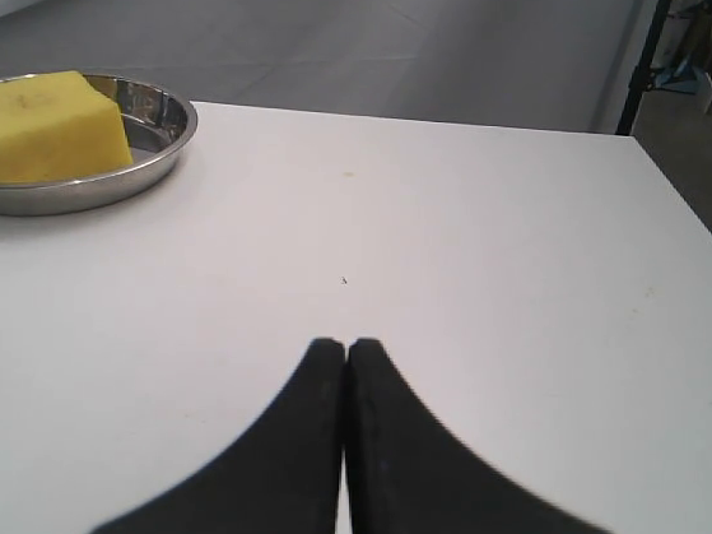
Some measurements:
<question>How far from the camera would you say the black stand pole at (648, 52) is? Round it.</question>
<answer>approximately 114 cm</answer>
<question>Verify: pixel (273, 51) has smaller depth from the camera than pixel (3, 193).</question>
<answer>no</answer>
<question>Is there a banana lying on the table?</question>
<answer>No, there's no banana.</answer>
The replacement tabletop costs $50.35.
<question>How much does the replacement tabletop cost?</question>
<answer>$50.35</answer>
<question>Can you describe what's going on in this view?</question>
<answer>A dark gripper points out over a mostly empty white tabletop. At the left, a yellow sponge-like block sits in a round, shallow metal dish. Behind the table is a grey surface, with a black pole near the right.</answer>
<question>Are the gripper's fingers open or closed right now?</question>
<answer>The gripper is closed, with its two fingers together.</answer>
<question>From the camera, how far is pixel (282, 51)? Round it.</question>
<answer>approximately 112 cm</answer>
